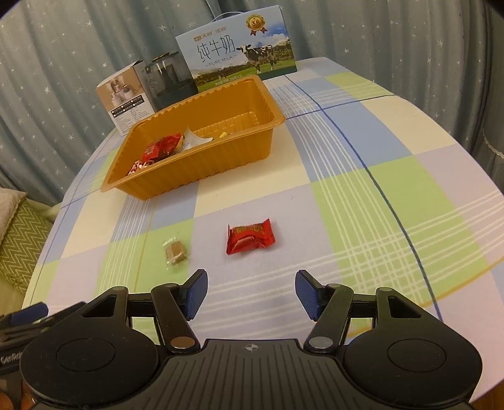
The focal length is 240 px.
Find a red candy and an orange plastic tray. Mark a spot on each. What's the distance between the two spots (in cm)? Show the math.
Red candy: pixel (258, 235), depth ~ 22.5 cm
Orange plastic tray: pixel (240, 107), depth ~ 41.8 cm
Difference across the image ~ 23.2 cm
Depth difference = 41.8 - 22.5 = 19.3 cm
Distance = sqrt(difference across the image**2 + depth difference**2) = sqrt(23.2**2 + 19.3**2) = 30.2 cm
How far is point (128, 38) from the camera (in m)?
0.557
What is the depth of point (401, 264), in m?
0.174
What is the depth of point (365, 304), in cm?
8.1
